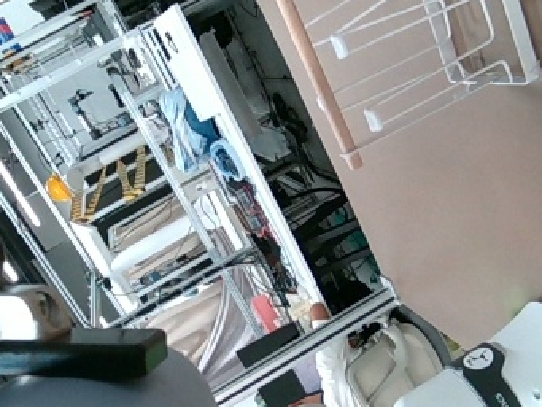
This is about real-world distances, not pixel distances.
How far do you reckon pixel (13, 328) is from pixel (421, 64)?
27.2 in
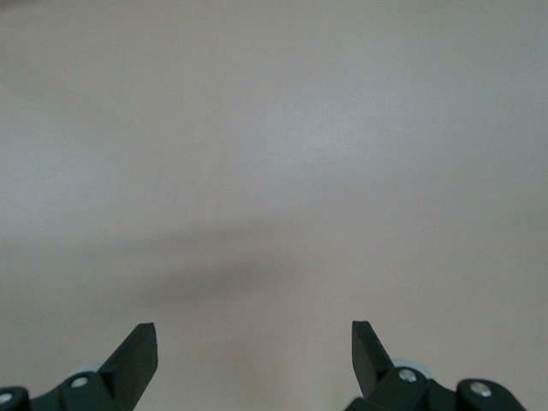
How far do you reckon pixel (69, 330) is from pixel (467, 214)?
31.7 in
